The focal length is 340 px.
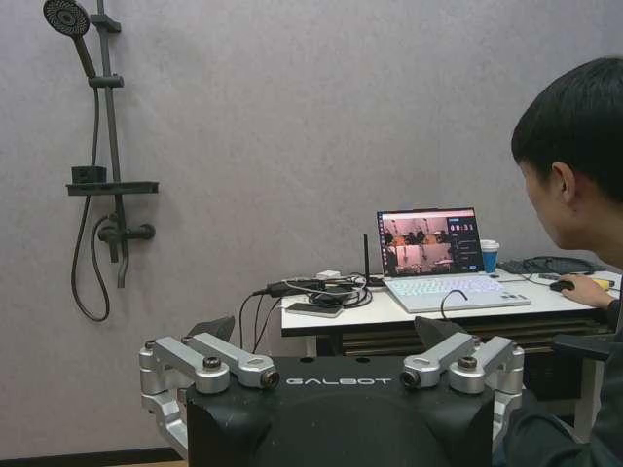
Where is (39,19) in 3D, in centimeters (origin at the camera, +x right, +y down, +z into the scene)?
(-88.7, -70.1, 108.5)

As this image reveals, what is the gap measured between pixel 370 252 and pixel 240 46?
86.4cm

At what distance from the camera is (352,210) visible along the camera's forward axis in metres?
1.246

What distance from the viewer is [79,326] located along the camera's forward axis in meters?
1.219

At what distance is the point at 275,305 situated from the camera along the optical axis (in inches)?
49.04

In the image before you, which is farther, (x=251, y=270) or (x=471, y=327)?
(x=251, y=270)

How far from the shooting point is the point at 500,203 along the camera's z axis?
1.294 meters

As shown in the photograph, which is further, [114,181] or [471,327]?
[114,181]

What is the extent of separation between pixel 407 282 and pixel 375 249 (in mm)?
240

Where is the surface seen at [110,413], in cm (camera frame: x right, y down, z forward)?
(-76.5, 69.5, 126.6)

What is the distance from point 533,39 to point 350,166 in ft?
2.737

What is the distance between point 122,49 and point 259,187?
25.78 inches

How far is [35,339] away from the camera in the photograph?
121.1 cm

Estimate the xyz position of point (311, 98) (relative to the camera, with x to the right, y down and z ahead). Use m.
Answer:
(0.004, -0.476, 1.186)

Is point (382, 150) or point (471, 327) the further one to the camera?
point (382, 150)

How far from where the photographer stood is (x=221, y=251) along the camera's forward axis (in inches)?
48.42

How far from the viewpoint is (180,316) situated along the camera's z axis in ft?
4.092

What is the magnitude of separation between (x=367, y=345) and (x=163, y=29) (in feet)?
3.958

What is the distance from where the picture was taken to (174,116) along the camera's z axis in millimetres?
1161

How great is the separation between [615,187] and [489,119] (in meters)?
0.969

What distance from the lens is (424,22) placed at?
118.4 centimetres
